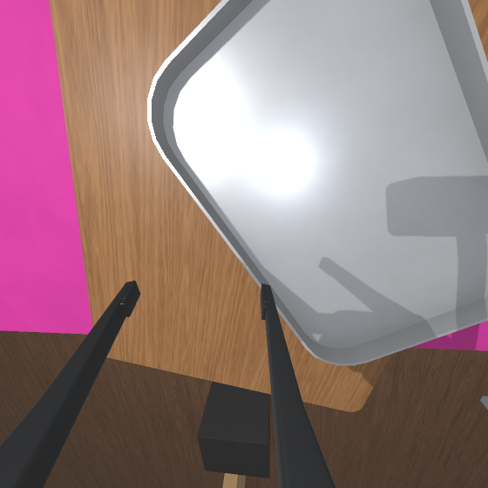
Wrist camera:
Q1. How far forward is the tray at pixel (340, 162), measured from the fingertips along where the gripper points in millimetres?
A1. 93 mm

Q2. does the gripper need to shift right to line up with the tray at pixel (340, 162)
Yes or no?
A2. yes

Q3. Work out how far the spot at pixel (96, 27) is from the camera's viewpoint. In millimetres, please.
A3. 157 mm

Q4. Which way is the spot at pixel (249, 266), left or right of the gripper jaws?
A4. right

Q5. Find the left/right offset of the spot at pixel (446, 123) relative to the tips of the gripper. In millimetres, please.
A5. right: 160 mm

